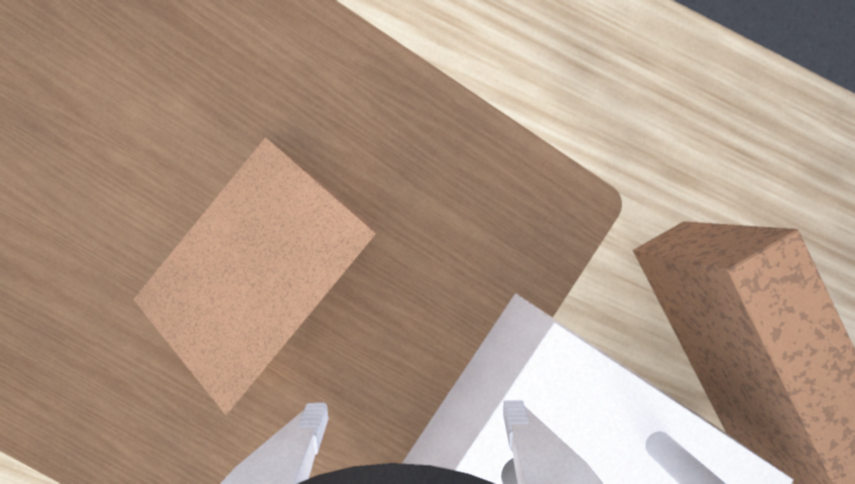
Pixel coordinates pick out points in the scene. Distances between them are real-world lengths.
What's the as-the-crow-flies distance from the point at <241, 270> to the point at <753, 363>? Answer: about 241 millimetres
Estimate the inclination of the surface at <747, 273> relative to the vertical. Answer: about 90°
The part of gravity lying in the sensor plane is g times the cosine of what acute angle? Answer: about 84°
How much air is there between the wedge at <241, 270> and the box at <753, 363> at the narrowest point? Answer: about 142 millimetres
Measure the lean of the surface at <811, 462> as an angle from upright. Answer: about 0°
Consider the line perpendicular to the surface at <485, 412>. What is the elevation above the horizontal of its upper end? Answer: about 0°
